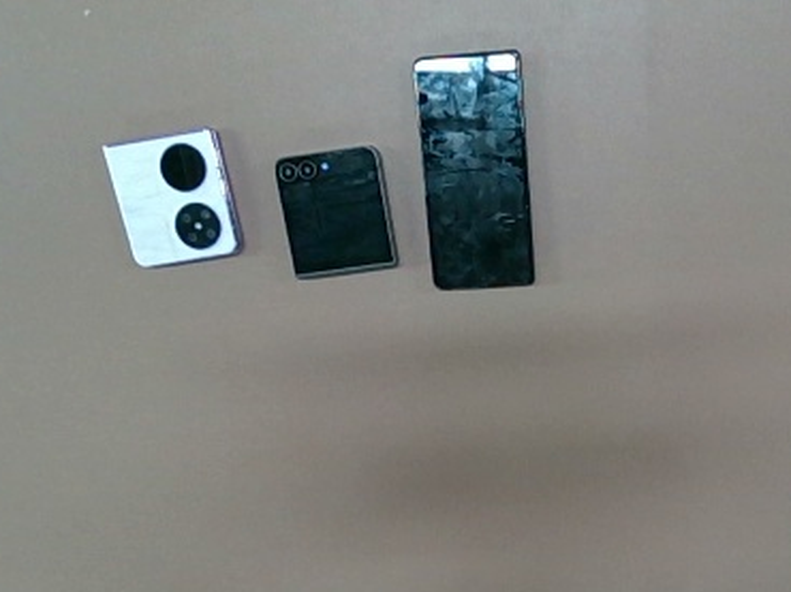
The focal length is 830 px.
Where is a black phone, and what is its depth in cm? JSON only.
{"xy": [469, 95], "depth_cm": 55.3}
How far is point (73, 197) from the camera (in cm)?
57.9
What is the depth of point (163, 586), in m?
0.66
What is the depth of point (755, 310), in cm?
59.9
